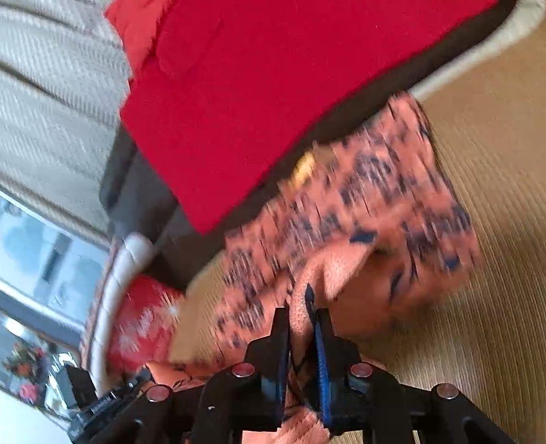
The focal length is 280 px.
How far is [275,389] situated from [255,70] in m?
0.446

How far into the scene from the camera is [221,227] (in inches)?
24.01

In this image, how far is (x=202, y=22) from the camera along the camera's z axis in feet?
1.345

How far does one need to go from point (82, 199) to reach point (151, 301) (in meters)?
0.826

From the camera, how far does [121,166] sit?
0.749 meters

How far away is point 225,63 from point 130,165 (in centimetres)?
44.7

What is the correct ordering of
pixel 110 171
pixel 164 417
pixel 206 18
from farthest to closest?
pixel 110 171, pixel 206 18, pixel 164 417

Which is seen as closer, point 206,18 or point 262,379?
point 262,379

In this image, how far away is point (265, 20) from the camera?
357 mm

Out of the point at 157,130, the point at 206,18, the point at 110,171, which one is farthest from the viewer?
the point at 110,171

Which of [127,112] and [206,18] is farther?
[127,112]

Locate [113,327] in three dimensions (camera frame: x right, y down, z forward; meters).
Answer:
(-0.455, 0.285, 0.653)

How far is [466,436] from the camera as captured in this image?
0.121ft

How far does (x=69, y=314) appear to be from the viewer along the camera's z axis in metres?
1.060

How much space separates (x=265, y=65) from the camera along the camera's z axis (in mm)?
393

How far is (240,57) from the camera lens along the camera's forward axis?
40.7 cm

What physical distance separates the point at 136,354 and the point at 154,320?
0.117 m

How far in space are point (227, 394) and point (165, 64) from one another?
61.3 cm

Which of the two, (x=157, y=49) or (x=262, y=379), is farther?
(x=157, y=49)

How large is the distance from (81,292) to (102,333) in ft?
2.422

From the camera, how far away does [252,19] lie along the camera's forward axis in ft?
1.200

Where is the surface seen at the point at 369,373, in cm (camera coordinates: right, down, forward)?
(2.7, 4.3, 6.7)

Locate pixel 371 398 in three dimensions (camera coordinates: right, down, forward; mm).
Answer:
(24, 45, 58)
